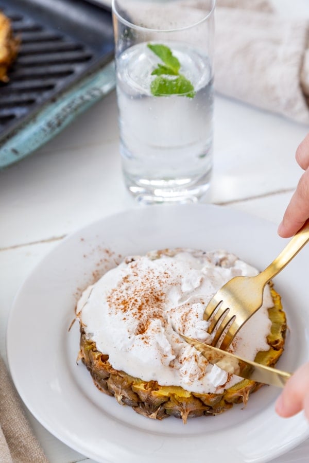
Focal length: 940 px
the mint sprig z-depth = 64 centimetres
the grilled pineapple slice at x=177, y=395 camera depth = 53 centimetres
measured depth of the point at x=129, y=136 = 68 centimetres
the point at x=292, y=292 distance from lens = 61 centimetres
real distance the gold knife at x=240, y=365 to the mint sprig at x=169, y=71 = 22 centimetres
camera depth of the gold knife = 53 centimetres
